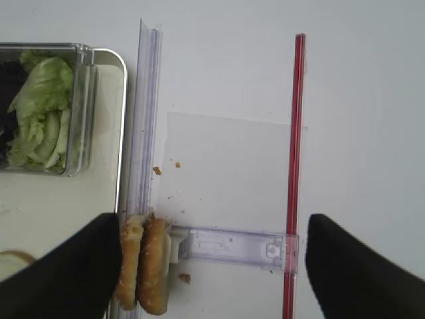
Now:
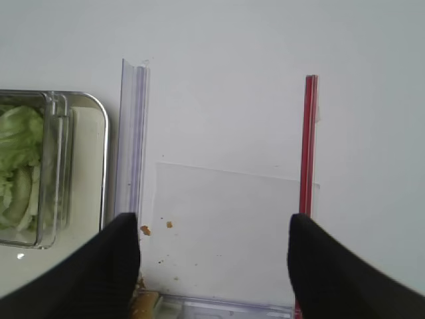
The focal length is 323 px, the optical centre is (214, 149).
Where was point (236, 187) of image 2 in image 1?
[236, 132]
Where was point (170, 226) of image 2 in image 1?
[178, 166]
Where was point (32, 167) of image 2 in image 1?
[61, 111]
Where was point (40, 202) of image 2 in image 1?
[69, 139]
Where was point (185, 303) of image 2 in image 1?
[191, 231]
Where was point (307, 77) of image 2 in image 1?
[297, 36]
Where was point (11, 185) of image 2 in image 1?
[43, 125]
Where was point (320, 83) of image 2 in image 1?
[307, 40]
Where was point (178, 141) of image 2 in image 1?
[186, 93]
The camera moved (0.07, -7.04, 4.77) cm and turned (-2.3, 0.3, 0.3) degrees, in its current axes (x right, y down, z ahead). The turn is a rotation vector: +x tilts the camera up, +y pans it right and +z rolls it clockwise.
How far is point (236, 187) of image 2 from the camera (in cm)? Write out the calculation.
Same point in image 1: (236, 132)
Lens distortion: small
Corrected for the turn = (236, 132) rotated by (2.3, -0.3, -0.3) degrees = (234, 119)
Shift in y = 119 - 187 = -68 px
Pixels from centre = 119 - 149 = -30 px
Depth = (focal length * move down - pixels from centre * move ahead) / shift = (323 * (-7.04) - (-30) * 4.77) / (-68) = (-2273.92 - (-143.1)) / (-68) = -2130.82 / (-68) = 31.3 cm
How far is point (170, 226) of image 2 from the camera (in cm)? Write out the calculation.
Same point in image 1: (178, 166)
Lens distortion: small
Corrected for the turn = (178, 166) rotated by (2.3, -0.3, -0.3) degrees = (176, 153)
Shift in y = 153 - 226 = -73 px
Pixels from centre = 153 - 149 = 4 px
Depth = (focal length * move down - pixels from centre * move ahead) / shift = (323 * (-7.04) - 4 * 4.77) / (-73) = (-2273.92 - 19.08) / (-73) = -2293 / (-73) = 31.4 cm
